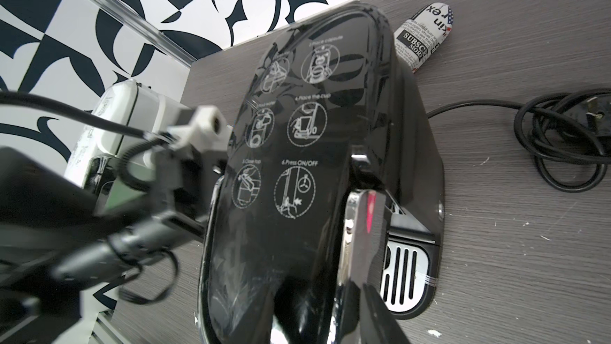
Query: Can you tell me how I should move the hand, sideways, vertically and forward or back, to get to the printed pouch? Tell me briefly.
Result: Shift 13.5 cm to the right, 9.1 cm up and 28.5 cm forward.
